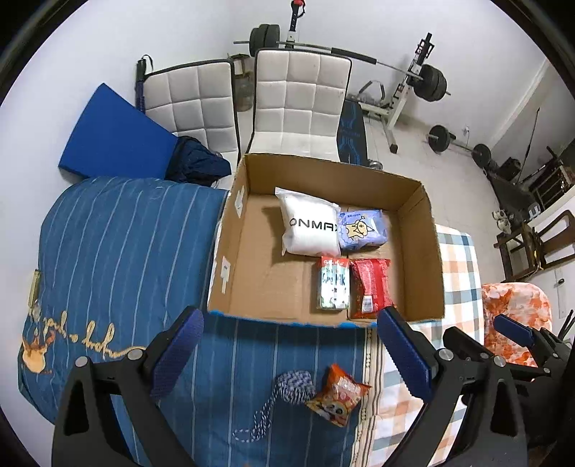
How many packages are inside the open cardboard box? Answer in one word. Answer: Four
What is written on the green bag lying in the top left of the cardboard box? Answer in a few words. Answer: That bag is white, not green.
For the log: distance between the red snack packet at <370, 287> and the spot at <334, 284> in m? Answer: approximately 0.060 metres
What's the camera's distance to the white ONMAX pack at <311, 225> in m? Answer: approximately 0.342 metres
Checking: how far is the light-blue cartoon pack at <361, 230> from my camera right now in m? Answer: approximately 0.362 metres
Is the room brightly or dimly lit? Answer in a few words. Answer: Brightly lit
